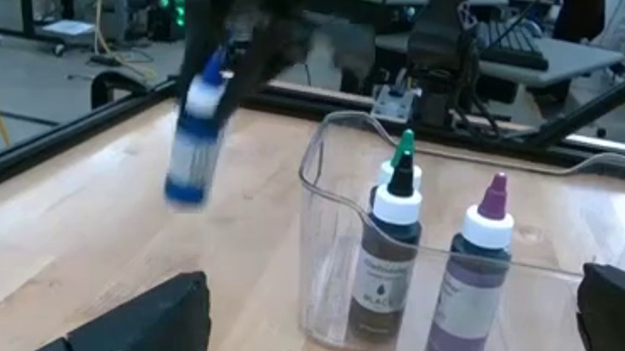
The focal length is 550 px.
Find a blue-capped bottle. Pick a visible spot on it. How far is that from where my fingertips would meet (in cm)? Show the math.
Where the fingertips would meet: pixel (389, 281), depth: about 11.0 cm
Blue-capped bottle: pixel (196, 138), depth: about 37.4 cm
Ahead = object depth - fingertip depth = 37.4 - 11.0 = 26.4 cm
Right of the fingertips: about -10.7 cm
Down from the fingertips: about -5.1 cm
Straight-line distance = sqrt(ahead^2 + right^2 + down^2) = sqrt(26.4^2 + (-10.7)^2 + (-5.1)^2) = 28.9 cm
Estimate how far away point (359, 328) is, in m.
0.34
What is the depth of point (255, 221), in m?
0.47
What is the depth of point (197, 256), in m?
0.41
